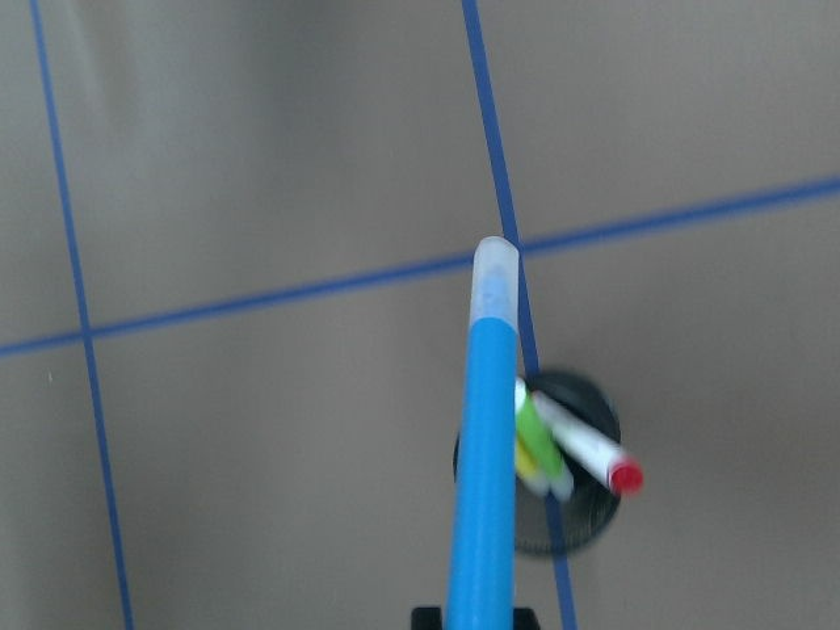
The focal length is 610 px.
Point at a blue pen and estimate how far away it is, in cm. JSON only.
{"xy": [479, 604], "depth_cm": 13.8}
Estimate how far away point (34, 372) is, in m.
0.580
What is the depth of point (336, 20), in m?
0.455
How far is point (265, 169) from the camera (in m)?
0.483
